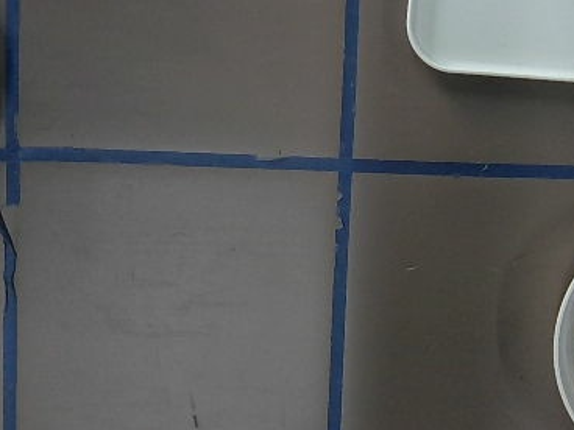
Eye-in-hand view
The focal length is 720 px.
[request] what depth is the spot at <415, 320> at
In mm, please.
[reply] 526 mm or so.
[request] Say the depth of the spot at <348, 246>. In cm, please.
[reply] Roughly 52.4 cm from the viewpoint.
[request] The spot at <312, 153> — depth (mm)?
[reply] 519 mm, roughly.
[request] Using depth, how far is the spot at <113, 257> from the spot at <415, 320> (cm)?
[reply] Around 22.5 cm.
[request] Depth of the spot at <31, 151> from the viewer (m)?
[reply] That's 0.531 m.
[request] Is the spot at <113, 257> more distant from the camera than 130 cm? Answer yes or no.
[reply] No
